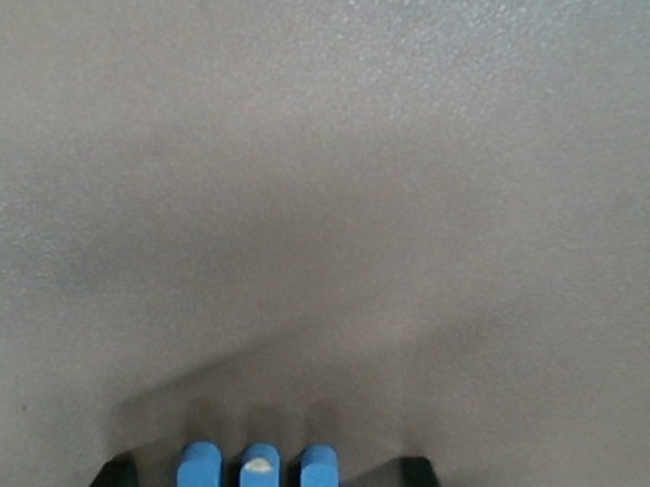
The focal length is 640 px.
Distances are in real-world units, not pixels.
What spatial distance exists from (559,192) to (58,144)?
0.355 ft

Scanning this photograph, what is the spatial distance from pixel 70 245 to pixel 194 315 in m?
0.03

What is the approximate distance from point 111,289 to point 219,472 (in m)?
0.05

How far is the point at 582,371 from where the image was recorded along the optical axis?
0.487 ft

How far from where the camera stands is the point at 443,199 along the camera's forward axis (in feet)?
0.46

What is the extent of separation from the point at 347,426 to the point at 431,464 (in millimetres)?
23

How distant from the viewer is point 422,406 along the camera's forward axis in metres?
0.15

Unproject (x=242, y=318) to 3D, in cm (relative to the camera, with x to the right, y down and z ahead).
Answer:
(-1.9, 1.7, 14.4)

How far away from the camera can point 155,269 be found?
142 mm

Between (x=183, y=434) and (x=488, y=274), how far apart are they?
80mm

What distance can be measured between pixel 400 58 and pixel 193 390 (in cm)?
8.7

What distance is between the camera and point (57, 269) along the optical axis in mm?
141

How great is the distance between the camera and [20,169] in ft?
0.45

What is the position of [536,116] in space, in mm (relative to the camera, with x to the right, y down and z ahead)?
(45, -27, 137)

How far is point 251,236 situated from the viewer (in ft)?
0.46

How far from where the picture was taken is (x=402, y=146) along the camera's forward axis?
5.40 inches

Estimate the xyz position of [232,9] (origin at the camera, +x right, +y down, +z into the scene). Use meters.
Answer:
(-0.019, -0.048, 0.131)

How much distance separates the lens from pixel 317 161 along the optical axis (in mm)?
138
